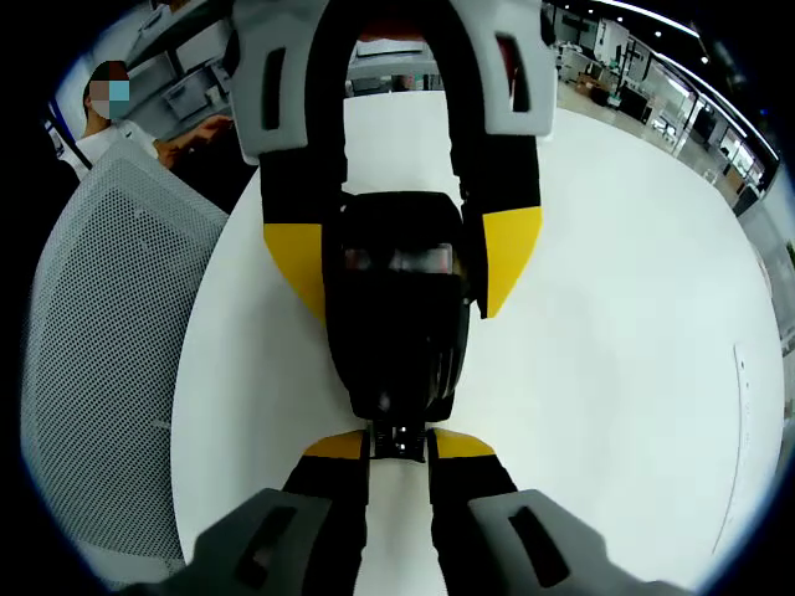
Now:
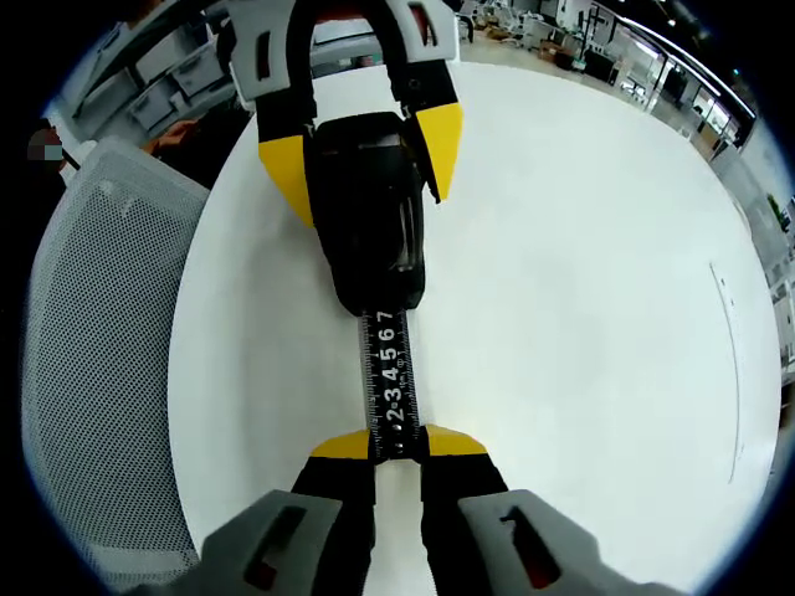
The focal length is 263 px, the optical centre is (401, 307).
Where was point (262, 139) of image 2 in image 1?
[267, 219]
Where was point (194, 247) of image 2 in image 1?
[202, 285]
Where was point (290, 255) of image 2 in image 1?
[305, 328]
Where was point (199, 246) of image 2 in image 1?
[208, 286]
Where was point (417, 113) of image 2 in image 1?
[485, 216]
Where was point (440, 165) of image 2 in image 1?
[499, 284]
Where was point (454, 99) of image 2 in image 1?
[536, 200]
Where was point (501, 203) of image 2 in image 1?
[547, 294]
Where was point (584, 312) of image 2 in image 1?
[608, 425]
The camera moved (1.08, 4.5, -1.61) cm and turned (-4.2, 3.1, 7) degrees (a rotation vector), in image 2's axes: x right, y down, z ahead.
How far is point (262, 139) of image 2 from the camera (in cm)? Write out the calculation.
In image 1: (267, 219)
Lens distortion: too large to triangulate
Estimated depth ~ 8.3 cm
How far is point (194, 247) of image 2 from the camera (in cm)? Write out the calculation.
In image 1: (202, 285)
Lens distortion: too large to triangulate
Estimated depth ~ 18.1 cm
